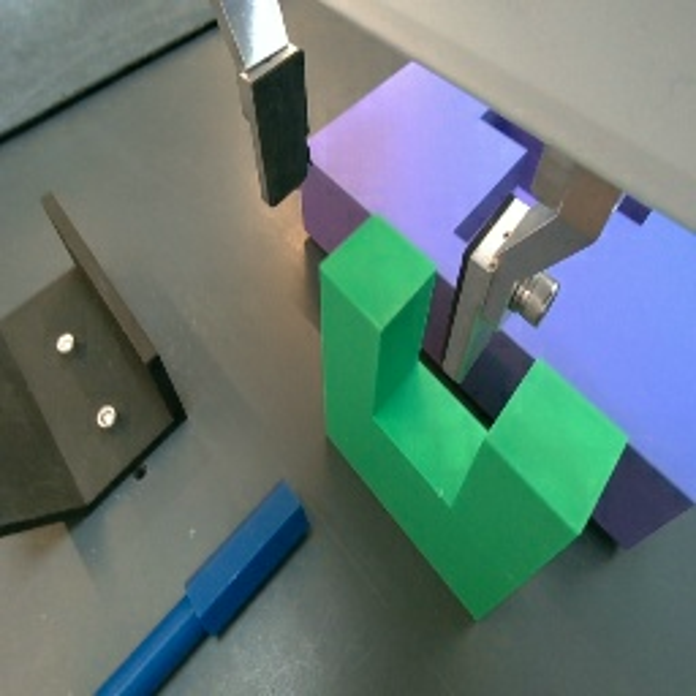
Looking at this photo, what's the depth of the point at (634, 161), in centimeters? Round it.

About 6 centimeters.

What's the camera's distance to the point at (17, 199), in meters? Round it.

About 0.31 meters.

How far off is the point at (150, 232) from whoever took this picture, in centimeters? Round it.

About 30 centimeters.

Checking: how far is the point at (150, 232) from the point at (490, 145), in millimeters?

About 231 millimeters.

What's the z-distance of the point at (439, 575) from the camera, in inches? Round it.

About 8 inches.

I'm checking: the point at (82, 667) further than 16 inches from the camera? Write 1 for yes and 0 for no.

0

